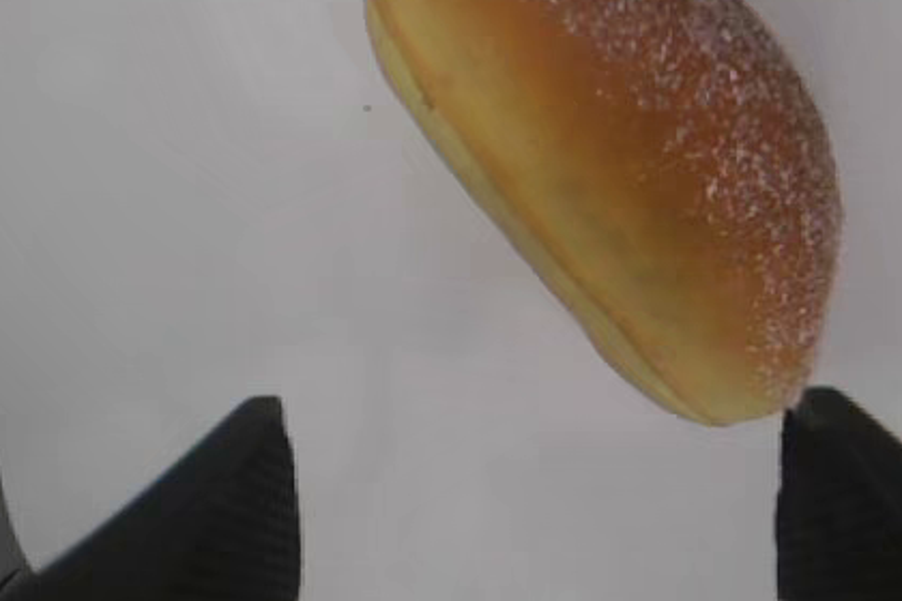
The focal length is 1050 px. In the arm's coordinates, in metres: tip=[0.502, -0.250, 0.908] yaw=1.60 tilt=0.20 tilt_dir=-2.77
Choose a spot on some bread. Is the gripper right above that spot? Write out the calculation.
Bread: pixel (626, 138)
Where the gripper would land: (551, 260)
Error right in the image ≈ 0.012 m
Error up in the image ≈ 0.023 m
Image right, in the arm's axes = (cos(yaw), sin(yaw)) = (cos(1.60), sin(1.60)) = (-0.029, 1.000)
Image up, in the arm's axes = (-sin(yaw), cos(yaw)) = (-1.000, -0.029)
Move = error right × image right + error up × image up = 0.012 × (-0.029, 1.000) + 0.023 × (-1.000, -0.029) = (-0.023, 0.011) m
New position = tip + move = (0.502, -0.250) + (-0.023, 0.011) = (0.479, -0.239) m
Length of the move = √((-0.023)² + 0.011²) = 0.025 m
Lined up (within 0.02 m)? 0.025 ≥ 0.02, so no
